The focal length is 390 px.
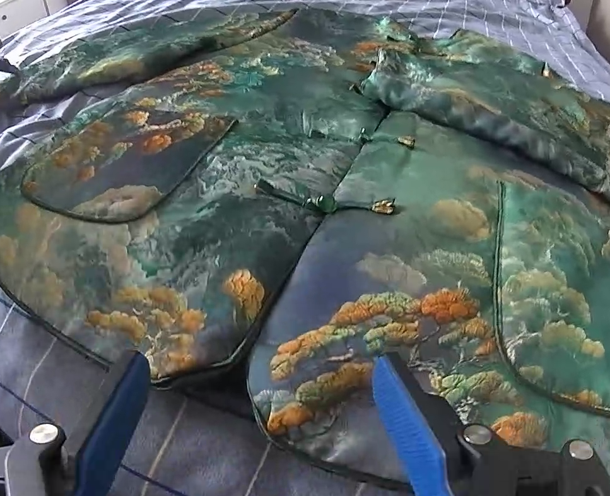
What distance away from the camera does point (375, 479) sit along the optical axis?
135 mm

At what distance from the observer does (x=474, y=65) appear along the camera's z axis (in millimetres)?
382

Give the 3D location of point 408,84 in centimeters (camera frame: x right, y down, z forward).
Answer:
(9.5, -14.4, 31.9)

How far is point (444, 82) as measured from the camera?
340mm

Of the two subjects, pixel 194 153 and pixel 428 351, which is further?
pixel 194 153

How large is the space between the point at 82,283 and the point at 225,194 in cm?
9.9

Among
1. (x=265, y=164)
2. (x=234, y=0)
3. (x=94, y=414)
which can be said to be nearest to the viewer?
(x=94, y=414)

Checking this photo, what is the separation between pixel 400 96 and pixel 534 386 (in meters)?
0.26

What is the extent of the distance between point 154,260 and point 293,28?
1.362 feet

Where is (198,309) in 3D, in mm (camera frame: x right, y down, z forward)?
(-49, 29, 174)

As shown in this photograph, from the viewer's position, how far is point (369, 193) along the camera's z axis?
22.0 centimetres

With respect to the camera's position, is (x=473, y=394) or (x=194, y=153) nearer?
(x=473, y=394)

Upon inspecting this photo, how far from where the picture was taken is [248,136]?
10.92 inches

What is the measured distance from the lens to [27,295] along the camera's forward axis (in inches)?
7.44

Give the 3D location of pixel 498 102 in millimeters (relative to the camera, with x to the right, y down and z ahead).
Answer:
(187, -136, 320)

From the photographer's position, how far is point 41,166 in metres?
0.25

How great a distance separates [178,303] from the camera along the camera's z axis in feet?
0.60

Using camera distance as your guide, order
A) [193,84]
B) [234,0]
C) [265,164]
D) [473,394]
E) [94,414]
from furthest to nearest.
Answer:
1. [234,0]
2. [193,84]
3. [265,164]
4. [473,394]
5. [94,414]

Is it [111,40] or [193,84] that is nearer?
[193,84]

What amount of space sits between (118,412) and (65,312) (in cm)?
13.6

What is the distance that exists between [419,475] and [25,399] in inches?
9.07

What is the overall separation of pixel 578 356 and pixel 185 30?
0.56 m

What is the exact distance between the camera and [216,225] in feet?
0.69
